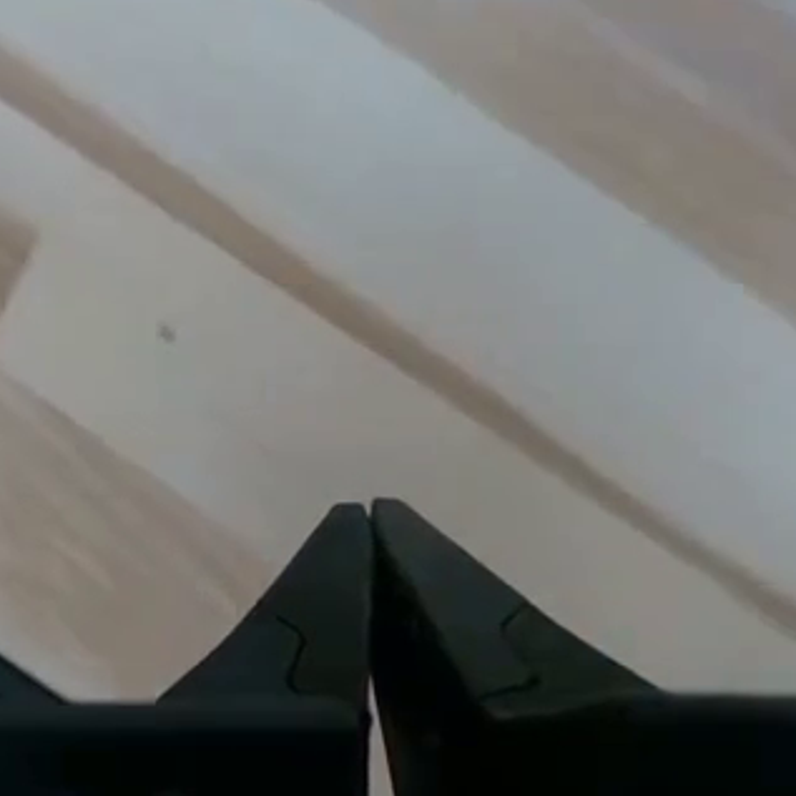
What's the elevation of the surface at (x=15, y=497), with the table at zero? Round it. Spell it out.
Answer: zero centimetres
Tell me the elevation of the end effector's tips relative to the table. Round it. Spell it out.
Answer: four centimetres
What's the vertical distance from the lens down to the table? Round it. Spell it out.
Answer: fourteen centimetres
